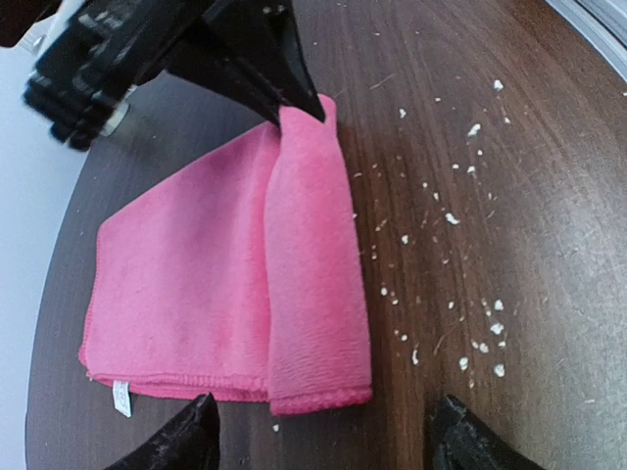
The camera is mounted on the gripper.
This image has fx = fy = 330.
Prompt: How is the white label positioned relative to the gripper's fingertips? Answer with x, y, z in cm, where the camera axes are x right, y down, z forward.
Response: (-14.5, 4.9, 9.9)

